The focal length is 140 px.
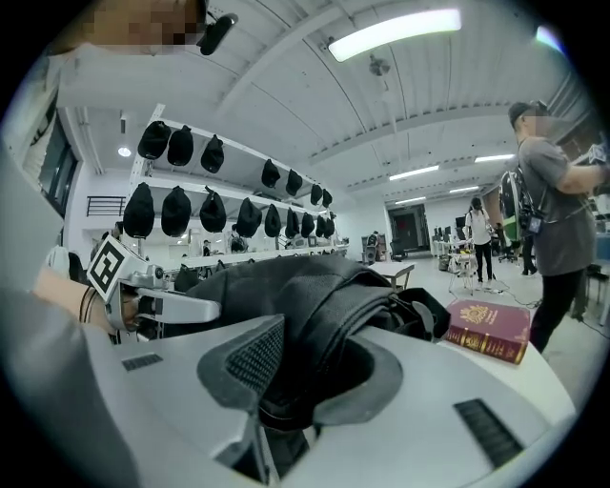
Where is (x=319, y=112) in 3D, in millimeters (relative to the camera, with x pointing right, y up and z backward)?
(217, 1878, -1605)

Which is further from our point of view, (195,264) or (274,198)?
(274,198)

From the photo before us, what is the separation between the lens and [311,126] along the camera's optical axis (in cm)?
186.0

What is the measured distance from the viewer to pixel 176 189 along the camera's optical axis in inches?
21.63

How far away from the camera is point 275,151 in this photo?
2364mm

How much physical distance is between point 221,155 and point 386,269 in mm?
2038

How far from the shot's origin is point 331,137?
215.1 centimetres

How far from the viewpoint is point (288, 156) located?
258.9cm

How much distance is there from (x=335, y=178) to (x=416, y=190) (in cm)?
300.0

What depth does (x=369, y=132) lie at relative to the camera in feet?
6.42

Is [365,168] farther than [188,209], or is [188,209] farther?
[365,168]

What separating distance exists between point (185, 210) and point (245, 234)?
406mm

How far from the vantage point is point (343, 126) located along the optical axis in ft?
6.16

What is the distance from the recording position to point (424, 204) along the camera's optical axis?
158.41 inches

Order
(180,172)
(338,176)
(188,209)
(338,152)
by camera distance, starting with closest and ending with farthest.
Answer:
(188,209), (180,172), (338,152), (338,176)

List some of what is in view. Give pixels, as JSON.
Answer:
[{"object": "maroon book", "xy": [489, 328]}]

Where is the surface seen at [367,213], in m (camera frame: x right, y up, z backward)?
(2.085, 1.058, -4.463)

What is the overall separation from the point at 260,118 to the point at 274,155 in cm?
90.2
